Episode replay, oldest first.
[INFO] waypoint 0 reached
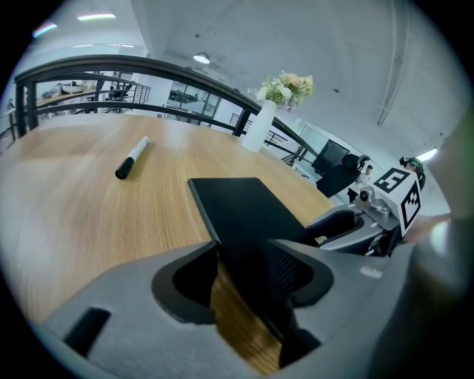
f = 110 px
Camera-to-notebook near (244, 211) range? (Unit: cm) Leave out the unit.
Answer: 13.4
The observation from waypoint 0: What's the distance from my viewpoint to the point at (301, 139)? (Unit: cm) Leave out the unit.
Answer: 133.8
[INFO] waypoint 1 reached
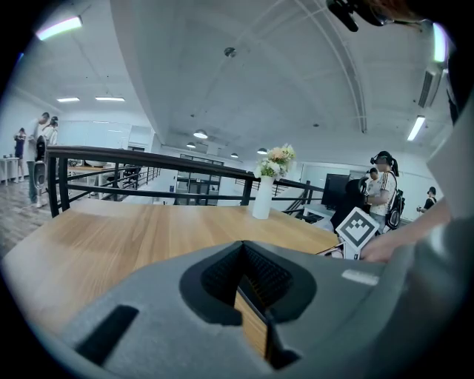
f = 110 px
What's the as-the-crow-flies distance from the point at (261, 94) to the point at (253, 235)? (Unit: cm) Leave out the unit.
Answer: 371.4
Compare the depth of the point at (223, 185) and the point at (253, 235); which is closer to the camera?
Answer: point at (253, 235)
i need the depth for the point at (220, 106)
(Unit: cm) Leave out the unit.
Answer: 332.5
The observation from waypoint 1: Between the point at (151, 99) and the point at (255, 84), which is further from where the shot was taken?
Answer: point at (255, 84)
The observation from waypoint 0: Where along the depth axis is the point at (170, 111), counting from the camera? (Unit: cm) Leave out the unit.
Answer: 49.1
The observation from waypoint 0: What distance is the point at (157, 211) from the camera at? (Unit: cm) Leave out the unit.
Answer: 11.0
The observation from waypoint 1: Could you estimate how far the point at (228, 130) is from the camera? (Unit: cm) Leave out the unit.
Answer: 504.6
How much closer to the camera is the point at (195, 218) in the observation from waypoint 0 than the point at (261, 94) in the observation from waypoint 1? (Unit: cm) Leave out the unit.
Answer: 254.3
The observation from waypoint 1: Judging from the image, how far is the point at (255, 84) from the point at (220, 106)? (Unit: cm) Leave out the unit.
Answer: 144.7
